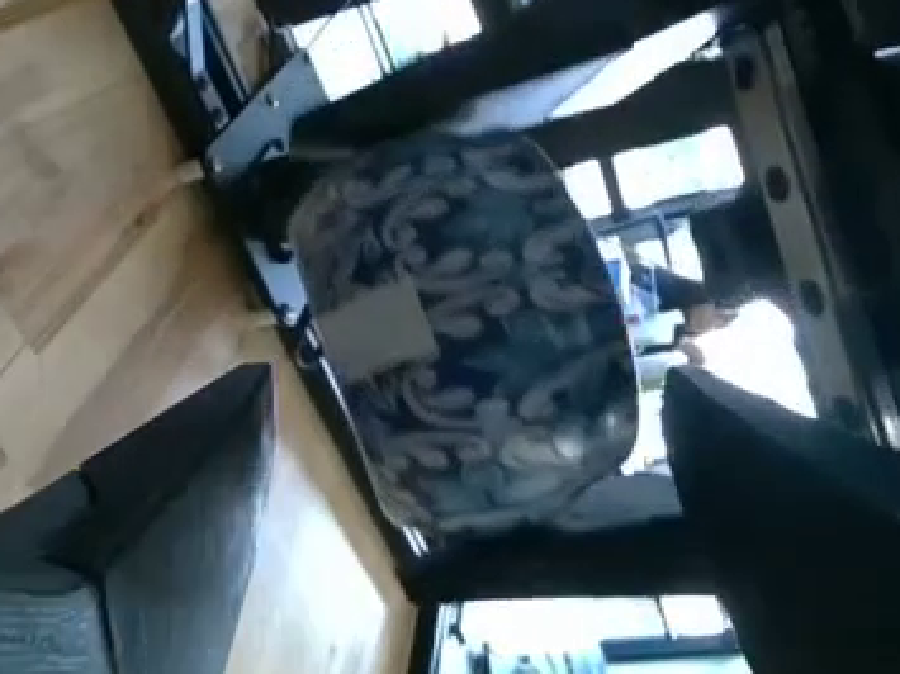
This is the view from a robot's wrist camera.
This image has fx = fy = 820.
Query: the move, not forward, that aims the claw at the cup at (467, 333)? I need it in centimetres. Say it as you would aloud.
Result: left by zero centimetres / up by one centimetre
